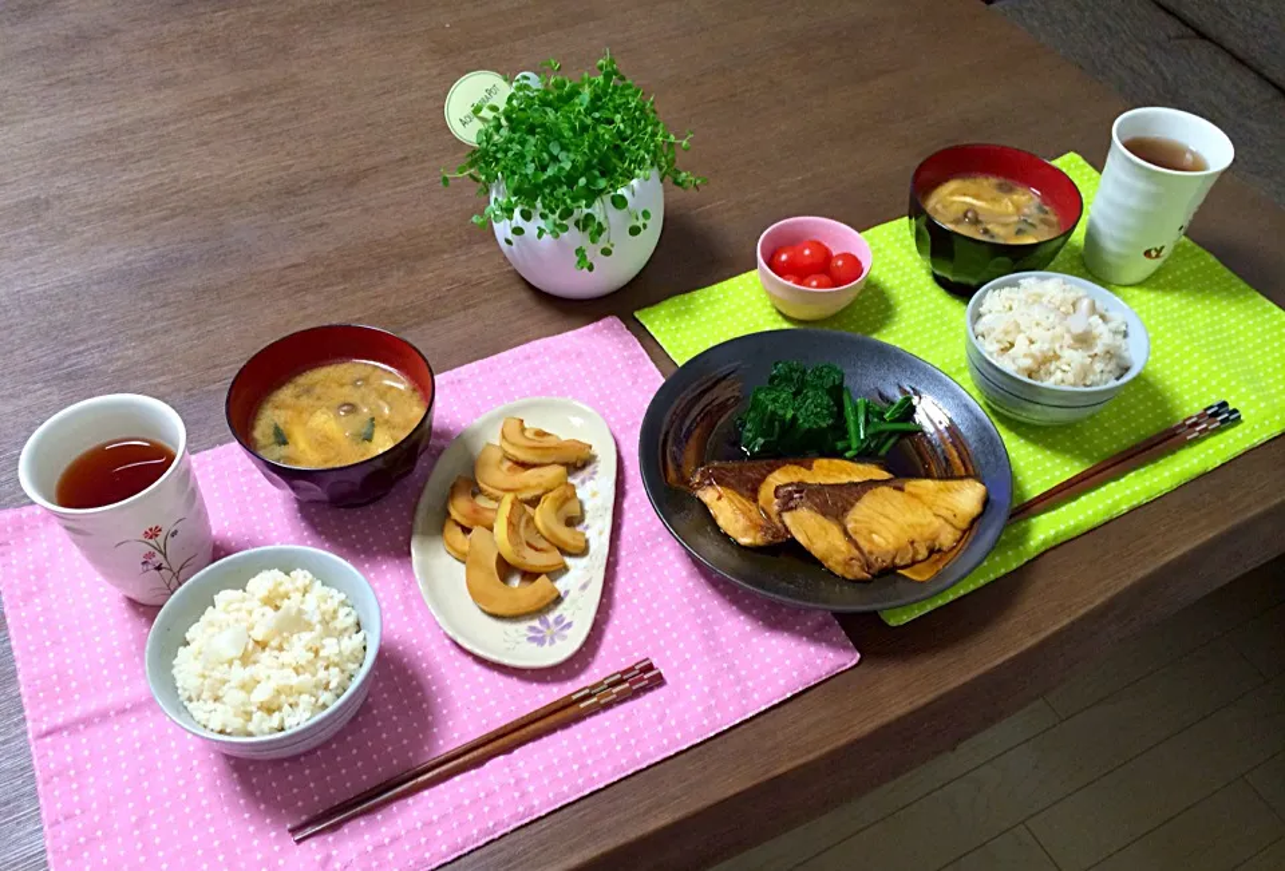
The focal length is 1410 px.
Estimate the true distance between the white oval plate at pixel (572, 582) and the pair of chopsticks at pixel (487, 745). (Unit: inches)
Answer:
4.4 inches
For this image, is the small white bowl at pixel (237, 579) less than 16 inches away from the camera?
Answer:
nope
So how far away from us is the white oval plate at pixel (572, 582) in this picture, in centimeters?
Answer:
81.0 centimeters
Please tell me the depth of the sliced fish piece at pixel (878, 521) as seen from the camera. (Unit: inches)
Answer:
31.7 inches
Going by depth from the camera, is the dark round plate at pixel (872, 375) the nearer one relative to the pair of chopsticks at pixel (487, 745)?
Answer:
nope
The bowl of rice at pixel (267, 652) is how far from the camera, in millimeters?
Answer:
716 millimeters
